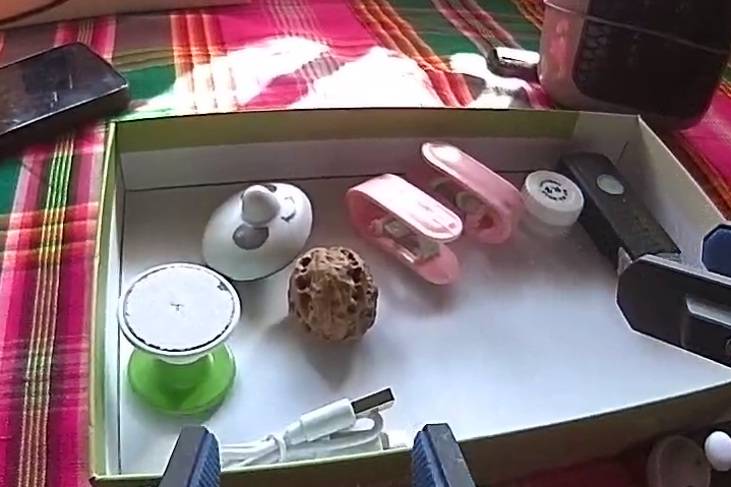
depth from camera for the walnut at pixel (x=332, y=287)
A. 8.8 centimetres
B. 19.1 centimetres
B.
For my lab report, what is the width of the walnut at pixel (x=332, y=287)?
A. 2.8 centimetres
B. 4.4 centimetres
C. 7.1 centimetres
A.
How far are the dark phone at pixel (x=5, y=108) and the walnut at pixel (x=332, y=287) from each other?
A. 74.7 centimetres
B. 19.8 centimetres
C. 144.9 centimetres
D. 38.5 centimetres
B.
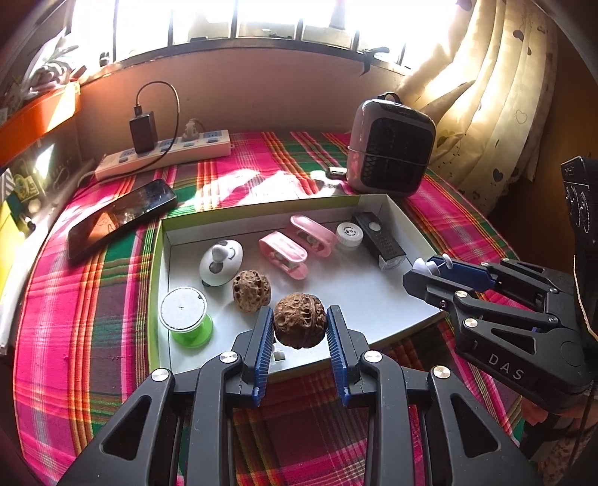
depth from camera for the white tray at pixel (x=374, y=303)
A. 19.1 centimetres
B. 8.9 centimetres
A.
How far are the dark phone at pixel (x=144, y=203) and the walnut at pixel (x=299, y=316) from each other?
A. 12.0 centimetres
B. 50.3 centimetres
C. 5.8 centimetres
D. 24.5 centimetres
D.
